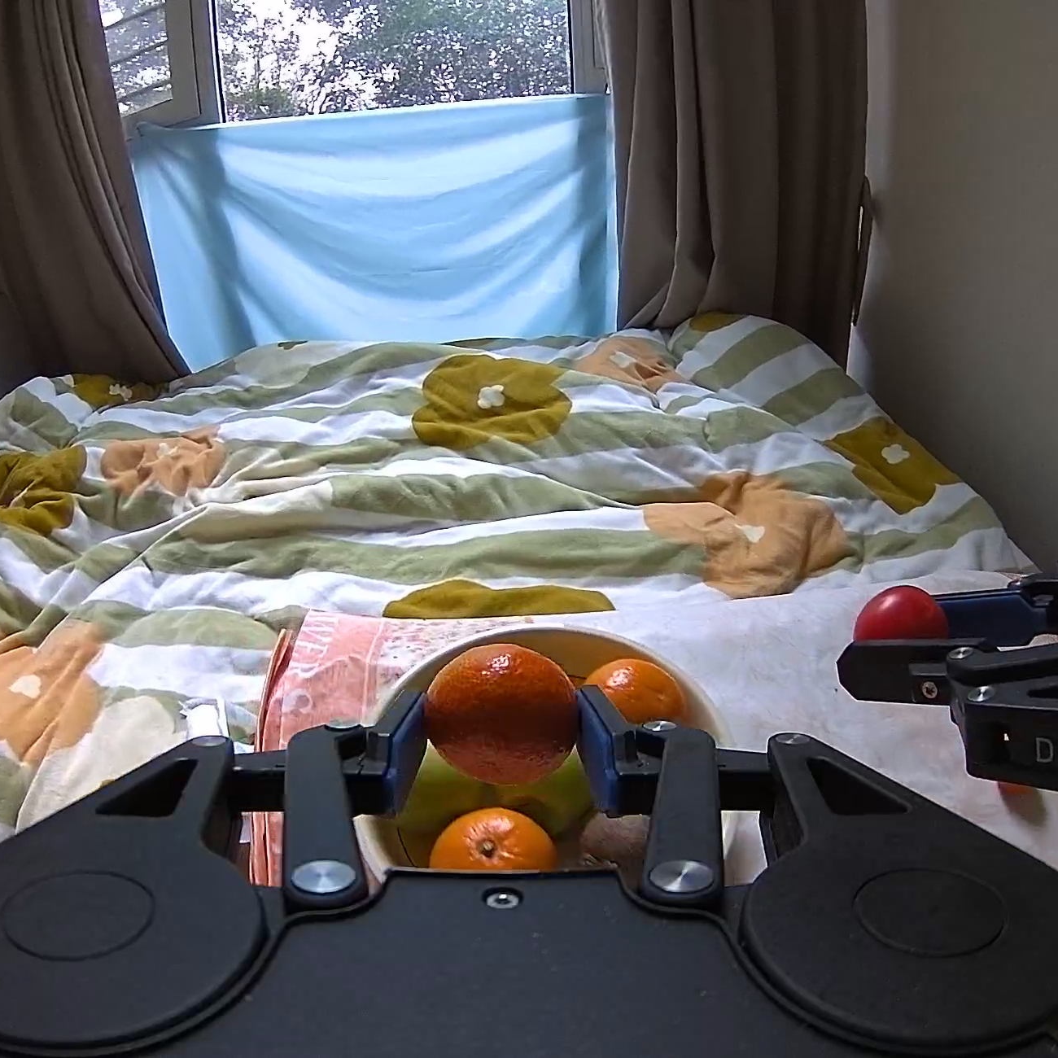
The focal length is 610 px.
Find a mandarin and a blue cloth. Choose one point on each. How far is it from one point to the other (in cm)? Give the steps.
Mandarin: at (500, 706), depth ≈ 13.5 cm
Blue cloth: at (446, 222), depth ≈ 129.1 cm
Gap in the image plane ≈ 86.6 cm
Depth gap = 129.1 − 13.5 = 115.6 cm
Total distance = √(gap in the image plane² + depth gap²) = √(86.6² + 115.6²) = 144.4 cm
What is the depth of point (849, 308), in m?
1.230
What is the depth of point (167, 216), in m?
1.155
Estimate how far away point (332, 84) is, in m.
1.095
